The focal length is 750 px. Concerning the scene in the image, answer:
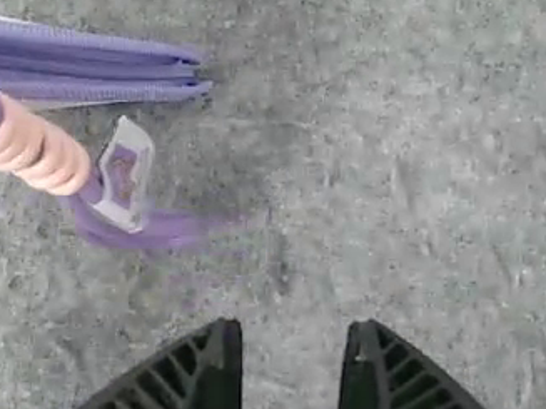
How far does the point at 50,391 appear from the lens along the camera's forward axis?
0.32 m

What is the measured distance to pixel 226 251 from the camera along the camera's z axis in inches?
12.29

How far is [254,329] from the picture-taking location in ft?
0.99

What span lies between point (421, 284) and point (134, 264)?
120 millimetres

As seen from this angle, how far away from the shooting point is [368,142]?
0.31 meters

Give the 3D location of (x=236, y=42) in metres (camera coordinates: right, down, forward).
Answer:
(-0.016, -0.070, 0.328)

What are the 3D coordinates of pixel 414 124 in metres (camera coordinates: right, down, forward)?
(0.057, -0.032, 0.303)

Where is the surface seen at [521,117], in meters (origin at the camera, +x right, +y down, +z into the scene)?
(0.098, -0.034, 0.293)

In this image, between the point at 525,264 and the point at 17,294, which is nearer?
the point at 525,264

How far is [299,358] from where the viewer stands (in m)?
0.30

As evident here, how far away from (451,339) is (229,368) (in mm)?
183

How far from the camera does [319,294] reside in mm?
299

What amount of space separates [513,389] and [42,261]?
201 mm

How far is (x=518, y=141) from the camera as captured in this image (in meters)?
0.29

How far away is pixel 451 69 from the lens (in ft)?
0.99

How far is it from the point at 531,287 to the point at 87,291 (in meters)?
0.18

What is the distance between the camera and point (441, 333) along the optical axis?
0.935 ft

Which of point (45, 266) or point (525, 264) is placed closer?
point (525, 264)

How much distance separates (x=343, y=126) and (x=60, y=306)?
14.2 centimetres
